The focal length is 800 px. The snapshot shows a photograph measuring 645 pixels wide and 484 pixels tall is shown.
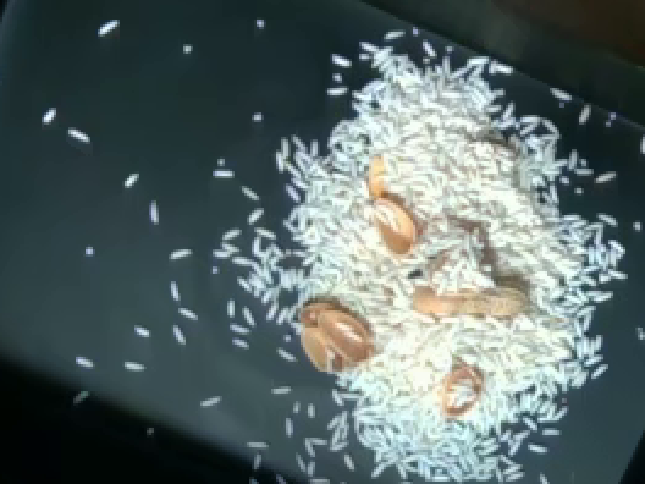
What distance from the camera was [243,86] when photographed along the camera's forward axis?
273 millimetres

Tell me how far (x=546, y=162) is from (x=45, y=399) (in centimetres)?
19.0

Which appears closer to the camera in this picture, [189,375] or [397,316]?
[397,316]

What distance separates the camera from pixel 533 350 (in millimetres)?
255

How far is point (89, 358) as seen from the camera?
293mm

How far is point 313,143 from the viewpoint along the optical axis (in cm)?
26.9

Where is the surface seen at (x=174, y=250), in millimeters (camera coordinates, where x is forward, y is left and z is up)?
(283, 47, -3)

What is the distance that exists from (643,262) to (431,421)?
8.9 centimetres

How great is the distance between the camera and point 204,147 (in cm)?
27.8

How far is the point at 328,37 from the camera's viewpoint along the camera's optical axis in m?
0.266

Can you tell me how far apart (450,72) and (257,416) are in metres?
0.133

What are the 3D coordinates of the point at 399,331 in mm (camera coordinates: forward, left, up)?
(261, -26, -29)

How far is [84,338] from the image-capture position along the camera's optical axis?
0.960 ft

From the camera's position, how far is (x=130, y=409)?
29.1 cm

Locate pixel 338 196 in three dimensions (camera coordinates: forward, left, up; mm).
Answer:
(267, -6, 15)

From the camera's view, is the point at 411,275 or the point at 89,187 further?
the point at 89,187

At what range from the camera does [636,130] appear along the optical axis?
9.66 inches

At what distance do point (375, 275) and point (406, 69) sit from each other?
6.7 centimetres

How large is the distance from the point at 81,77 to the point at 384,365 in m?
0.137

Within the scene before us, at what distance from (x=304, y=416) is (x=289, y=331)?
3.0cm

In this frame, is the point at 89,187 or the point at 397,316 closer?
the point at 397,316
